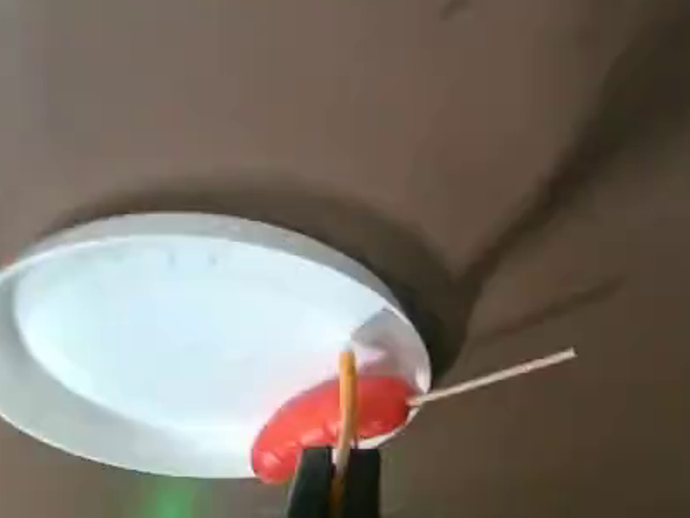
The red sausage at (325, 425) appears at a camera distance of 27.4 cm.
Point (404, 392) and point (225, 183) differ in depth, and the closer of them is point (225, 183).
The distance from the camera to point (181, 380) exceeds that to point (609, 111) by 10.3 cm.
